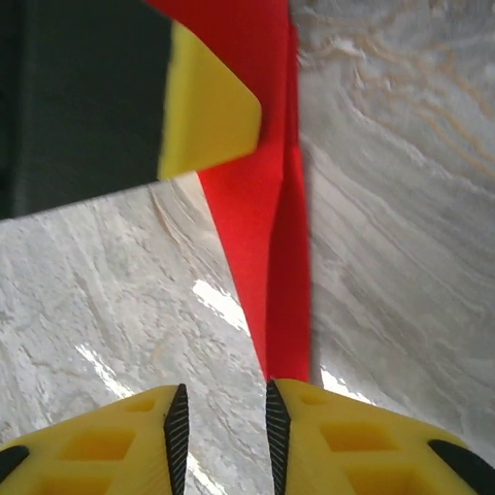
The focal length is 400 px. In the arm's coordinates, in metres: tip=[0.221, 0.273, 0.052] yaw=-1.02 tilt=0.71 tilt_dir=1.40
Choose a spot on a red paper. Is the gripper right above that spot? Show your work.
Red paper: at (256, 193)
Where the gripper would land: (295, 358)
Error right in the image ≈ -0.012 m
Error up in the image ≈ 0.053 m
Image right, in the arm's axes = (cos(yaw), sin(yaw)) = (cos(-1.02), sin(-1.02)) = (0.523, -0.852)
Image up, in the arm's axes = (-sin(yaw), cos(yaw)) = (0.852, 0.523)
Move = error right × image right + error up × image up = -0.012 × (0.523, -0.852) + 0.053 × (0.852, 0.523) = (0.039, 0.038) m
Goal = tip + move = (0.221, 0.273) + (0.039, 0.038) = (0.260, 0.311) m
Distance to move = √(0.039² + 0.038²) = 0.054 m
Lined up (within 0.02 m)? 0.054 ≥ 0.02, so no
